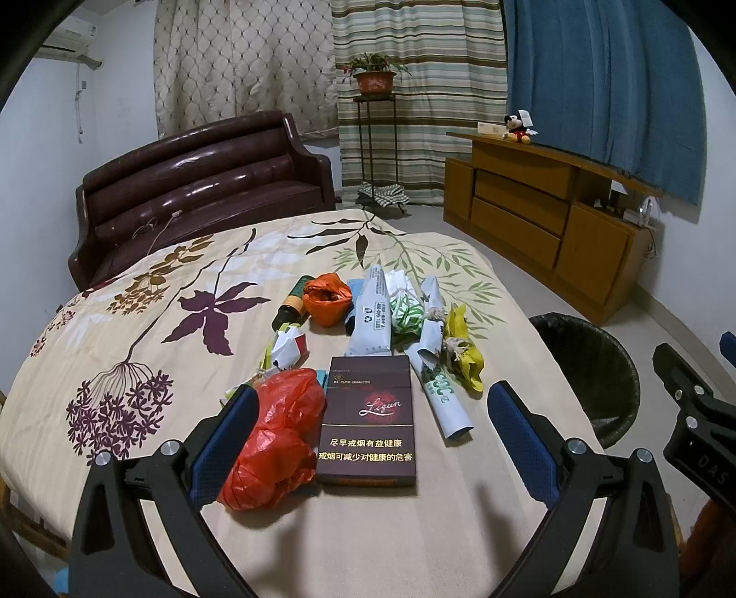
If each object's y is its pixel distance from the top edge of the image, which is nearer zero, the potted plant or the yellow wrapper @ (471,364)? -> The potted plant
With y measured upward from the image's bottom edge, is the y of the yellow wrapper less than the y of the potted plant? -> Yes
